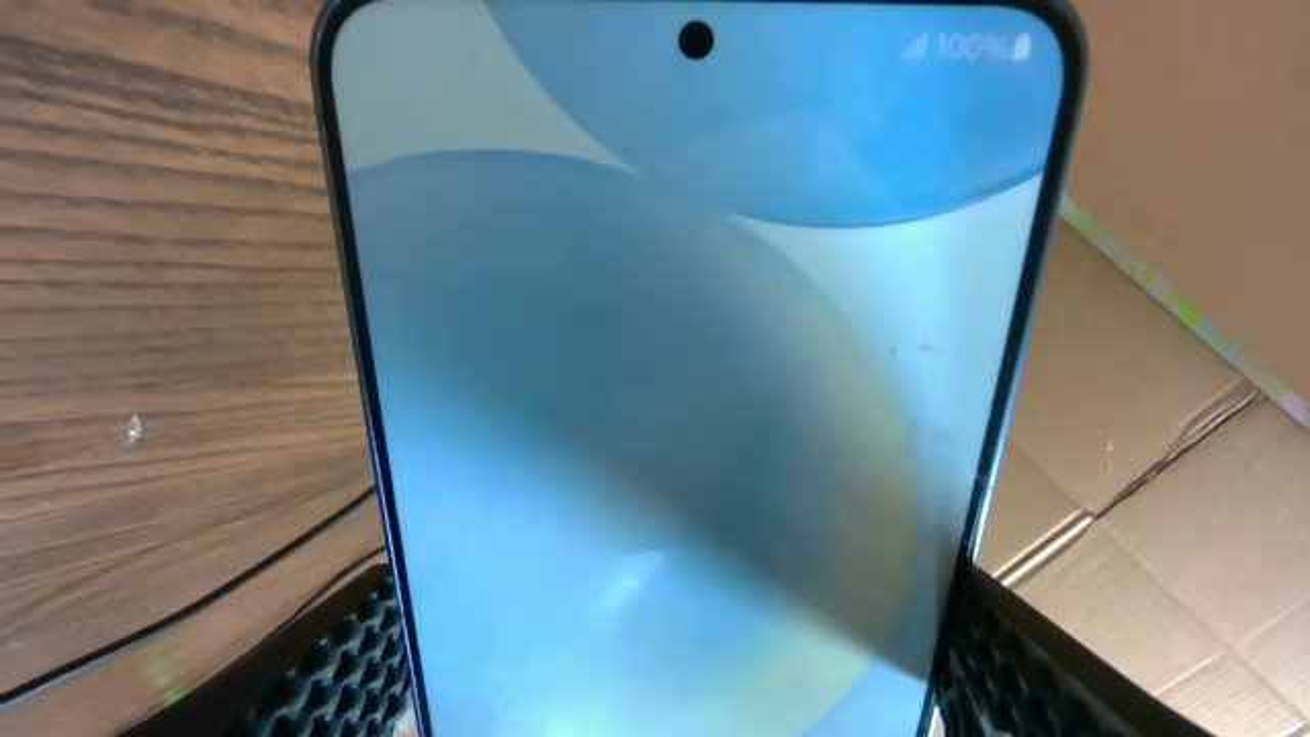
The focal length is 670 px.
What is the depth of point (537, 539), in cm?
9.0
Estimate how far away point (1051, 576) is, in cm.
77.9
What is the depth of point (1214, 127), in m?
0.417
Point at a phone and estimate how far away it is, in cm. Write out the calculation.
Pixel: (692, 205)
Endpoints: (359, 368), (1018, 368)
Span in the image = 1018 − 359 = 659 px
True span ≈ 7.8 cm
Depth = focal length × true span / span in the image = 670 × 7.8 / 659 = 7.9 cm
